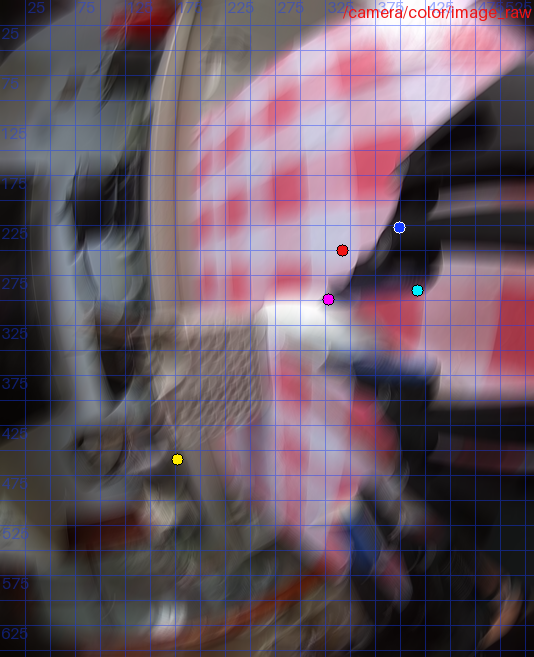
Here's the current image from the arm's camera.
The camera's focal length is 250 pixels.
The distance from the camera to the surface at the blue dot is 7.0 centimeters.
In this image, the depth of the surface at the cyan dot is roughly 15.7 centimeters.
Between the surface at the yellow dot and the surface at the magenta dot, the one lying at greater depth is the surface at the yellow dot.
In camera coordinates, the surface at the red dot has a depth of 20.3 centimeters.
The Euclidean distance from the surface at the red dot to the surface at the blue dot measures 13.9 centimeters.
